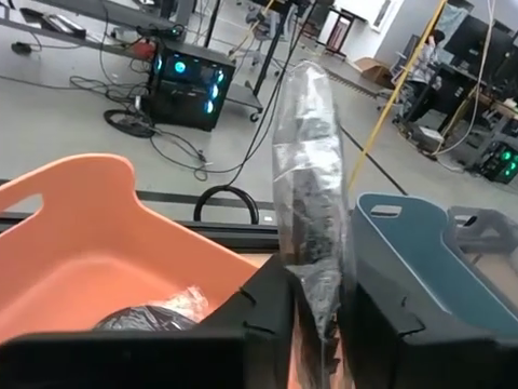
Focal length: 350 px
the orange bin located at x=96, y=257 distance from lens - 245 mm
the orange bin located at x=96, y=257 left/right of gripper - left
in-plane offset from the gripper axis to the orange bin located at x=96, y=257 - 140 mm to the left; 67 mm down
